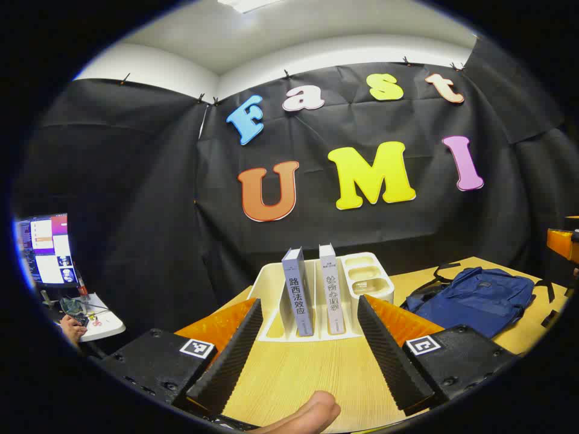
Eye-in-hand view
From where this photo was taken, how far away is point (397, 332)? Roughly is fine. Roughly 78 mm.
Straight-line distance, point (268, 226) to point (266, 349)? Roughly is fine. Roughly 590 mm.
Camera distance of point (187, 194)? Roughly is fine. Roughly 909 mm.
does the camera sit more than 200 mm from point (266, 349)
Answer yes or no. Yes.
Which is further off, point (225, 287) or point (180, 255)? Point (225, 287).
Any idea how far point (180, 255) is from point (397, 332)? Roughly is fine. Roughly 944 mm.
